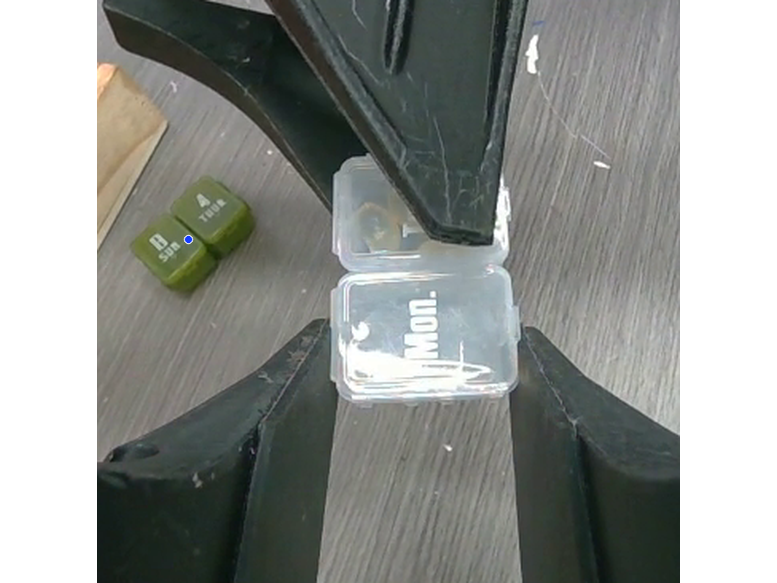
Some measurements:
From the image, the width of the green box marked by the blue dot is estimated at 0.029 m.
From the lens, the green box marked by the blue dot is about 0.324 m away.
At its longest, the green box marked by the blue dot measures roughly 0.043 m.
